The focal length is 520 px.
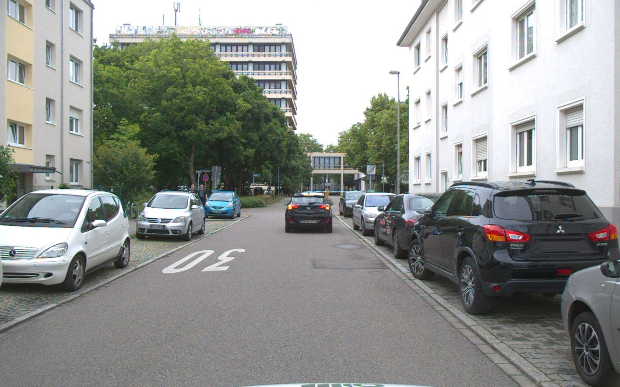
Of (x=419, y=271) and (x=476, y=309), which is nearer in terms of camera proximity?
(x=476, y=309)

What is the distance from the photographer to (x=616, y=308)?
380 cm

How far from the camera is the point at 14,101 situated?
2322cm

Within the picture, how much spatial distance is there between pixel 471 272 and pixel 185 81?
150 ft

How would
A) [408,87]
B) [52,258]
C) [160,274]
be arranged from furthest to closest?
[408,87] > [160,274] > [52,258]

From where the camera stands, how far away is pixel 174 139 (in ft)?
156

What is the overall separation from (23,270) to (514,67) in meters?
13.6

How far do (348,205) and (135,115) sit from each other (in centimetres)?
2985

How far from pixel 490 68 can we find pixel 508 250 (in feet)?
44.1

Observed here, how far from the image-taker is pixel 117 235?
34.7 feet

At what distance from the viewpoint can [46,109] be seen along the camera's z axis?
1035 inches

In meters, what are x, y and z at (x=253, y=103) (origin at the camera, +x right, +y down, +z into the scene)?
(-6.11, -8.26, 51.95)

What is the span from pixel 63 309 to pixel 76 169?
1002 inches

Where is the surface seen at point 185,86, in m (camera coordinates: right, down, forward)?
(-12.13, -9.24, 48.86)

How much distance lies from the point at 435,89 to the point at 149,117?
99.7 ft

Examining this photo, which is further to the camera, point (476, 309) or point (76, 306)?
point (76, 306)

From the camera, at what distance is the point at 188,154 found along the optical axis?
178ft

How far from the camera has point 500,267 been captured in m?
6.04

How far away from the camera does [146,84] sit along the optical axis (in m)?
45.5

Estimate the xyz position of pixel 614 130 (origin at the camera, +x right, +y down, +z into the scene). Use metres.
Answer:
(6.04, -1.15, 10.51)

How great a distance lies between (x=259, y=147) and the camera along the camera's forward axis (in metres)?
52.4

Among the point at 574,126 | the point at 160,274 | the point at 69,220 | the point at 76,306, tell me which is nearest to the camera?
the point at 76,306

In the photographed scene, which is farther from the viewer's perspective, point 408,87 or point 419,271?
point 408,87
